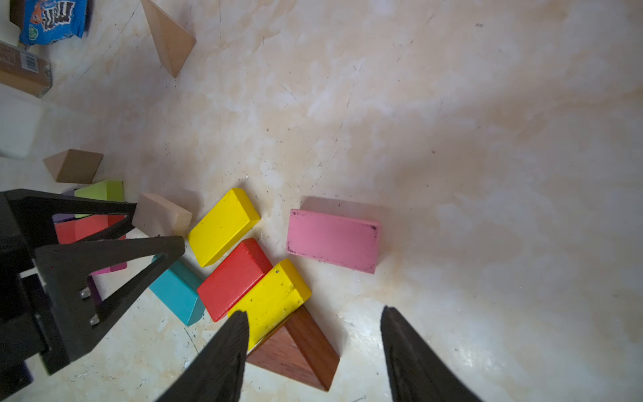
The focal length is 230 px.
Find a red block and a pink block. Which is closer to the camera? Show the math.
Red block: at (246, 264), depth ≈ 17.1 cm
Pink block: at (340, 240), depth ≈ 14.7 cm
Compare the depths: 14.7 < 17.1
Answer: pink block
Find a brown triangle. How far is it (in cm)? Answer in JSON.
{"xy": [295, 352], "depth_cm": 13.8}
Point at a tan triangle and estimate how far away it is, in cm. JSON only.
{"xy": [175, 42], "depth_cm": 20.6}
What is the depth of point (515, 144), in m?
0.130
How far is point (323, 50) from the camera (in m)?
0.173
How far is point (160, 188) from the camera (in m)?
0.227
